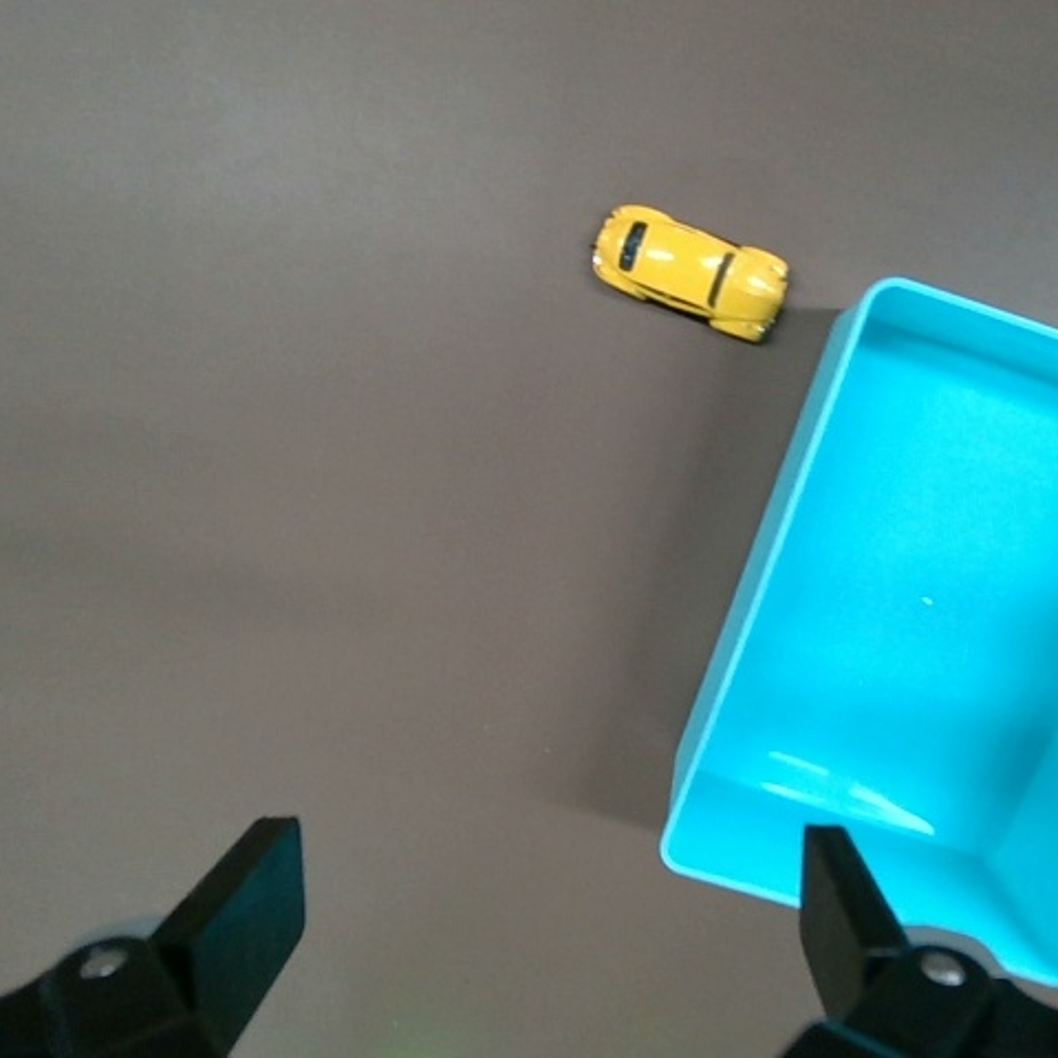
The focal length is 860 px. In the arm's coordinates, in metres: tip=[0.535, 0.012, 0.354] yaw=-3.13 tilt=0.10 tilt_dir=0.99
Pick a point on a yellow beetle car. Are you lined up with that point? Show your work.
Yellow beetle car: at (657, 258)
Where the gripper would land: (625, 514)
Error right in the picture: about 0.020 m
Error up in the picture: about 0.144 m
Picture right, in the arm's axes = (cos(yaw), sin(yaw)) = (cos(-3.13), sin(-3.13)) = (-1.000, -0.012)
Picture up, in the arm's axes = (-sin(yaw), cos(yaw)) = (0.012, -1.000)
Move = error right * picture right + error up * picture up = 0.020 * (-1.000, -0.012) + 0.144 * (0.012, -1.000) = (-0.018, -0.144) m
Target = tip + move = (0.535, 0.012) + (-0.018, -0.144) = (0.517, -0.132) m
Length of the move = sqrt((-0.018)^2 + (-0.144)^2) = 0.145 m
Lined up (within 0.02 m)? 0.145 >= 0.02, so no
